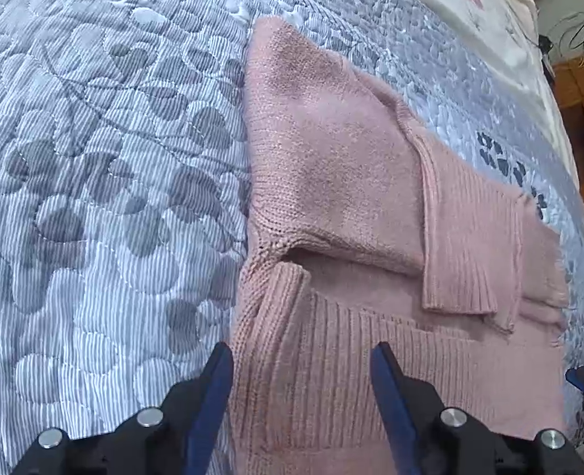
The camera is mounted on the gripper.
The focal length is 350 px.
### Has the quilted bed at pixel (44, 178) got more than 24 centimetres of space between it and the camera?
no

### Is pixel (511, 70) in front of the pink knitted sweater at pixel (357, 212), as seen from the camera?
no

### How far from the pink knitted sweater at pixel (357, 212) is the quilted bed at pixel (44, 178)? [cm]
about 17 centimetres

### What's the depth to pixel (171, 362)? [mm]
about 127 millimetres

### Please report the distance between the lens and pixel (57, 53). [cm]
about 13 centimetres

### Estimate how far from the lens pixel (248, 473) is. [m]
about 0.12 metres

